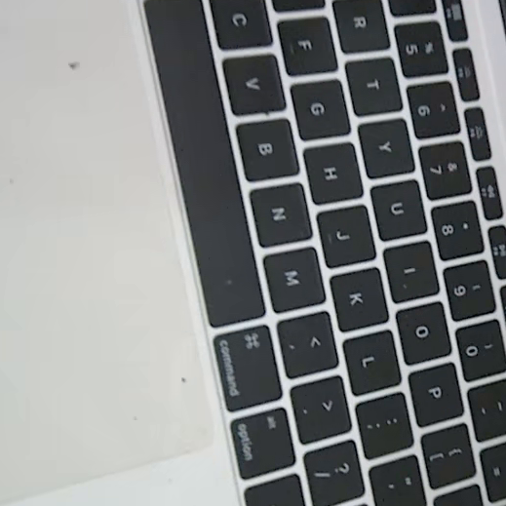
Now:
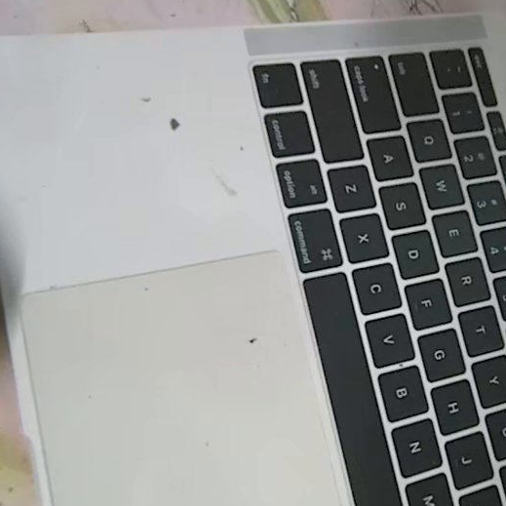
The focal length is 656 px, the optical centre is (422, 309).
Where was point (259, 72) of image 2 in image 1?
out of view
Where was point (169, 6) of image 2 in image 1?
out of view
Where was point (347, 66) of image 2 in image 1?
out of view
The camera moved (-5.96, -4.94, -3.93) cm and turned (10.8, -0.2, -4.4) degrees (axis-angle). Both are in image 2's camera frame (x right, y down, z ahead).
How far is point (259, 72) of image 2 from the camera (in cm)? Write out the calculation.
Same point in image 1: out of view, so can't triangulate
Depth ≈ 25.7 cm
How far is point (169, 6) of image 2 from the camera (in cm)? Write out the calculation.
Same point in image 1: out of view, so can't triangulate
Depth ≈ 25.5 cm
